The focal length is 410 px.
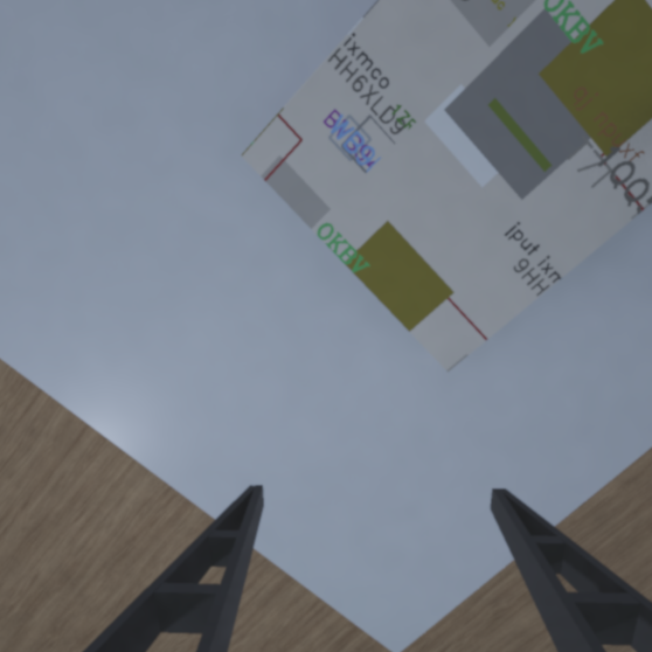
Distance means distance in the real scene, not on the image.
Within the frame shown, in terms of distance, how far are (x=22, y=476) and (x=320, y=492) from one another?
1211 mm

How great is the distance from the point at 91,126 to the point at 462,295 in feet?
0.735

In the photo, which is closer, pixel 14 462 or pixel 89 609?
pixel 14 462

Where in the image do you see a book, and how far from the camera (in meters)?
(470, 152), 0.200 meters

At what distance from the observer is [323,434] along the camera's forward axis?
0.851 ft

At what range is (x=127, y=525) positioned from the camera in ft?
3.666

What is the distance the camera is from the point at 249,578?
1.129m

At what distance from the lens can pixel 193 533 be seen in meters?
1.107

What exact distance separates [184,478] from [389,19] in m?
0.289

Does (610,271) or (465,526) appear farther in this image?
(465,526)

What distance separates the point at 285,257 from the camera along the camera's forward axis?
235 millimetres

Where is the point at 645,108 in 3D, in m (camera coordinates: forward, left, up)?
(0.190, -0.149, 0.102)

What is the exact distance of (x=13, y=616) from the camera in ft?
4.027

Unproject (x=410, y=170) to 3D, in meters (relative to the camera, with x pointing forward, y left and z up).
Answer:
(0.203, -0.042, 0.078)

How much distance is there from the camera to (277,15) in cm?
20.7

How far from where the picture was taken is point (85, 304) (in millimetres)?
251

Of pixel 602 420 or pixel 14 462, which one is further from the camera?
pixel 14 462

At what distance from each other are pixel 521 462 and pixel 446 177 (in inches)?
7.02
